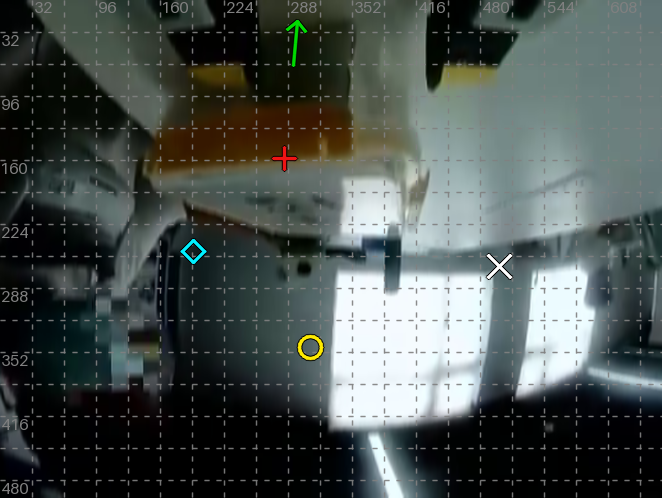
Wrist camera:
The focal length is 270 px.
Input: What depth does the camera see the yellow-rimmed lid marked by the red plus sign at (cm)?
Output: 10.7 centimetres
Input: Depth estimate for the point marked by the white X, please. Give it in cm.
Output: 268.5 centimetres
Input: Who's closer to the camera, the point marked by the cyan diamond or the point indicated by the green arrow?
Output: the point indicated by the green arrow
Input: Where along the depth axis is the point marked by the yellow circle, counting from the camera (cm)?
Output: 253.1 centimetres
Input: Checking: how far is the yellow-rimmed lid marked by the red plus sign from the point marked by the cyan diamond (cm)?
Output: 270.4 centimetres
